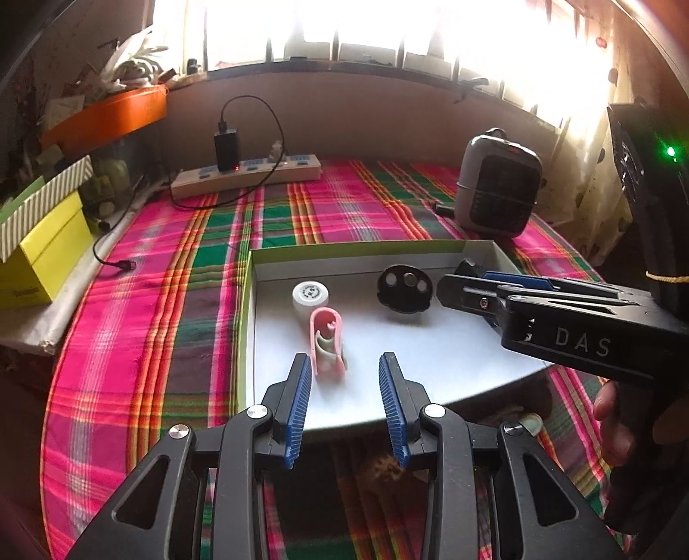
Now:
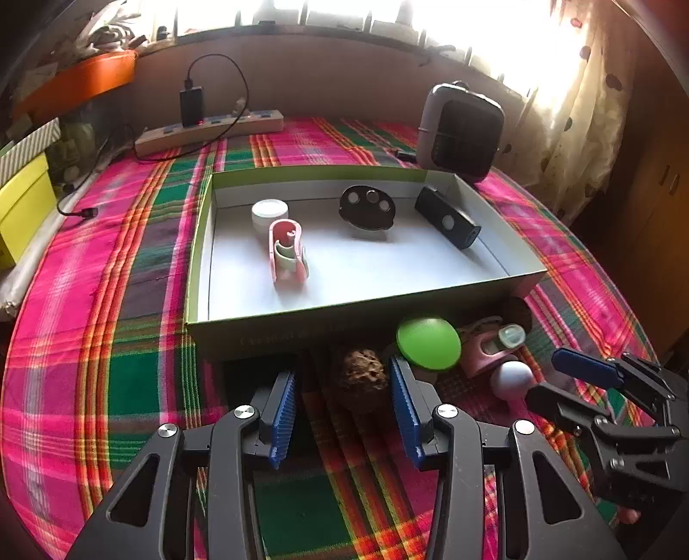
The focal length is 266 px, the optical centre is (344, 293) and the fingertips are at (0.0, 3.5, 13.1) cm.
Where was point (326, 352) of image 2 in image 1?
[360, 445]
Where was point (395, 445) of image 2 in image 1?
[411, 521]
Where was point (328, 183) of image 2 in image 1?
[367, 259]
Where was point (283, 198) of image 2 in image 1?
[323, 274]
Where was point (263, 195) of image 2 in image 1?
[303, 272]
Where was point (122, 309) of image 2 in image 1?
[169, 384]
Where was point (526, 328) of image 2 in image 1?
[545, 413]
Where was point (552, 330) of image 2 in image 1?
[573, 404]
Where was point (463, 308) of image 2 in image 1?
[489, 398]
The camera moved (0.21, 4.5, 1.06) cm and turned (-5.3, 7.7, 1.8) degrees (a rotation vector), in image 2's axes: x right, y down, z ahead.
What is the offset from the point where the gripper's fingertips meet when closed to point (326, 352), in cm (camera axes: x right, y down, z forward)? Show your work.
In image 1: (360, 445)
Lens distortion: too large to triangulate
Depth ~ 13.9 cm
Right of the camera = (x - centre x) * depth / focal length = (326 - 344) * 13.9 / 266 = -0.9 cm
Down from the camera = (y - centre y) * depth / focal length = (352 - 293) * 13.9 / 266 = 3.1 cm
Offset = (right, down, depth) - fingertips = (-0.9, 3.1, 13.9) - (0.0, 3.5, 13.1) = (-0.9, -0.4, 0.8) cm
Would the fingertips close on that exact spot? maybe
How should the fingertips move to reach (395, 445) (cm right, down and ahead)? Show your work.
In image 1: (411, 521)
Lens distortion: too large to triangulate
Depth ~ 11.1 cm
Right of the camera ~ 2.4 cm
Down from the camera ~ 7.3 cm
Offset = (right, down, depth) - fingertips = (2.4, 7.3, 11.1) - (0.0, 3.5, 13.1) = (2.4, 3.8, -2.0) cm
Would the fingertips close on that exact spot? no
